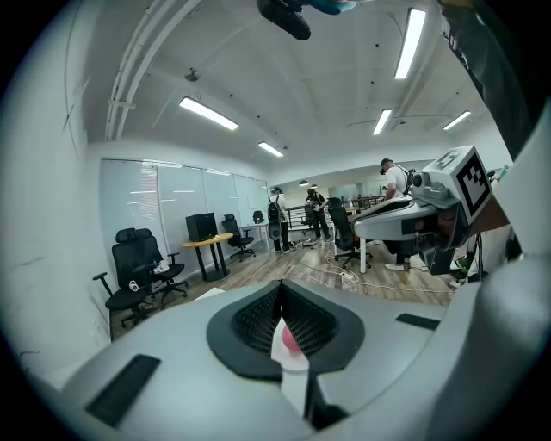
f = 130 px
Roughly how far is point (170, 189) from point (237, 208) in the actual scene? A rough figure will do.

1.9 metres

distance camera point (219, 232)
A rough figure will do.

3.1 metres

Camera-to-point (255, 162) range? A rough figure will do.

4.7 metres

